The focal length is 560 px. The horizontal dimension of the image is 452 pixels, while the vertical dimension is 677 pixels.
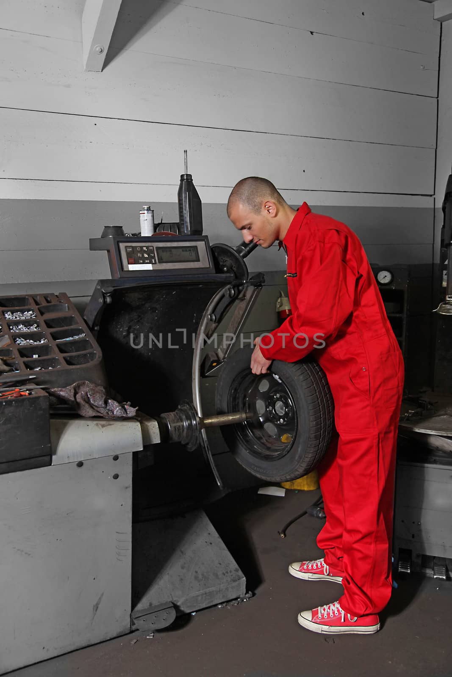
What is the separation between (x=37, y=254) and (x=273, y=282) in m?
1.25

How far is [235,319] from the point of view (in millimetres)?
2266

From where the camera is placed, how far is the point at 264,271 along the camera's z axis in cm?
301

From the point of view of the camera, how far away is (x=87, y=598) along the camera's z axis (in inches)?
68.2

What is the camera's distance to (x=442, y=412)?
239 cm

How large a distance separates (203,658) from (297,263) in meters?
1.32

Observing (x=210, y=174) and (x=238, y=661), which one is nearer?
(x=238, y=661)

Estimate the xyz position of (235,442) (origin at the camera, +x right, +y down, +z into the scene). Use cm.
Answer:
(4, 41, 220)

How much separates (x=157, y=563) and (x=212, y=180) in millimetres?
1759

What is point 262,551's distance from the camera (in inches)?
94.9

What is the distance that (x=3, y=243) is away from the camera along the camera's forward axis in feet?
7.45

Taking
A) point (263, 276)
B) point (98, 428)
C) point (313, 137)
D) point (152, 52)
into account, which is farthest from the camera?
point (313, 137)

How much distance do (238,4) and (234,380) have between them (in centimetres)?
187

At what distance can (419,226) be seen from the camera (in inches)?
139

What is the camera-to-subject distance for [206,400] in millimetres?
2910

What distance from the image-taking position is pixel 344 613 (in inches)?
74.8

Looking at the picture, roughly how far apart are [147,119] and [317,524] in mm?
2027

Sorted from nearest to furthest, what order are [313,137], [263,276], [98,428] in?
[98,428] < [263,276] < [313,137]

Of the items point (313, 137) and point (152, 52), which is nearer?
point (152, 52)

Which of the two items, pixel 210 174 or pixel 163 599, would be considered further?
pixel 210 174

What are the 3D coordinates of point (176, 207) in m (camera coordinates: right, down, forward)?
(-0.23, -0.62, 2.64)

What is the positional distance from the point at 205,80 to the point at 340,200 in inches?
40.2

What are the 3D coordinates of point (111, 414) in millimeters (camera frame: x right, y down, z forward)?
(-354, 236, 1715)
